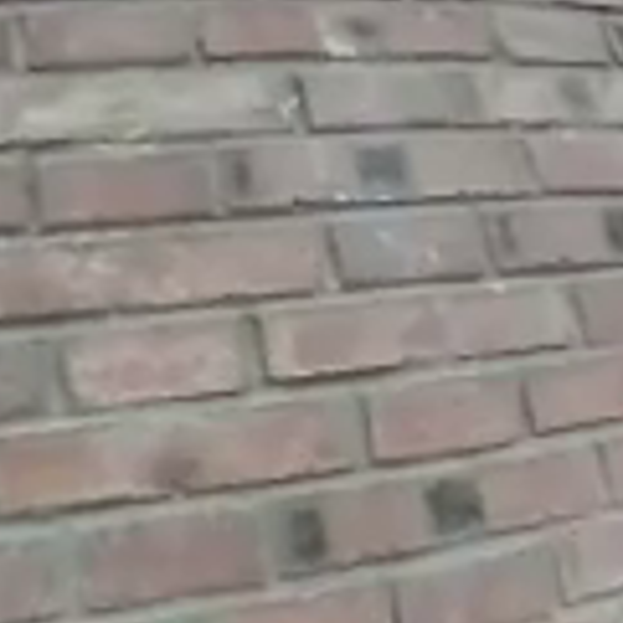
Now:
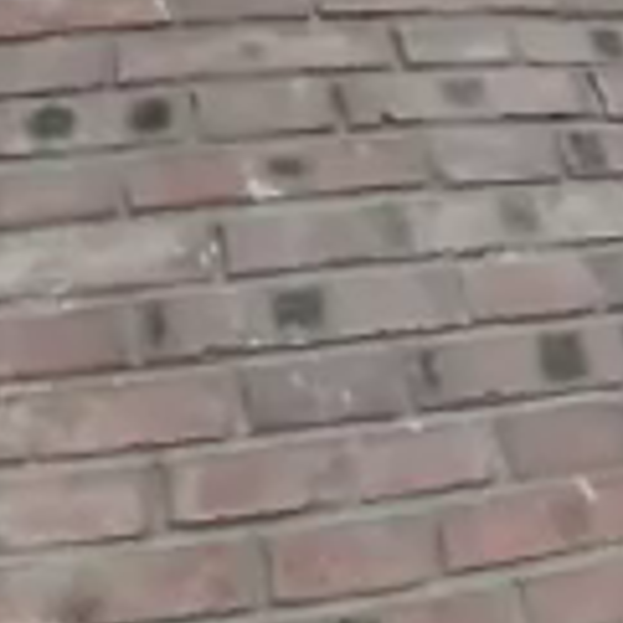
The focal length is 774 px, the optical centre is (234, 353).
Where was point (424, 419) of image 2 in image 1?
[506, 281]
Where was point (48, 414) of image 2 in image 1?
[131, 263]
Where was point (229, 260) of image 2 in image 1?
[309, 113]
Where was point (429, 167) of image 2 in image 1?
[493, 41]
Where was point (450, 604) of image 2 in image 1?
[538, 464]
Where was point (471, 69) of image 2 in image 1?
out of view
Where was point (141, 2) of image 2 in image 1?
out of view
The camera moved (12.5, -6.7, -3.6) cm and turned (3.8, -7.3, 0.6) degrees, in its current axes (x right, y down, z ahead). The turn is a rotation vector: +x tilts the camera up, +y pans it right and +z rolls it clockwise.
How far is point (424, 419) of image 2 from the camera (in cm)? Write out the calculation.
In image 1: (506, 281)
Lens distortion: too large to triangulate
Estimated depth ≈ 55.1 cm
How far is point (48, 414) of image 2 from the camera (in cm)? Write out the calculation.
In image 1: (131, 263)
Lens distortion: small
With the camera's turn undone = (131, 263) rotated by (-3.8, 7.3, -0.6) degrees = (230, 316)
Disparity in x = 230 - 48 = 182 px
Pixels from centre = 230 - 234 = -4 px
Depth = (focal length · move right - pixels from centre · move ahead) / disparity = (774 · 12.5 - (-4) · (-3.6)) / 182 = (9675 - 14.4) / 182 = 9660.6 / 182 = 53.1 cm
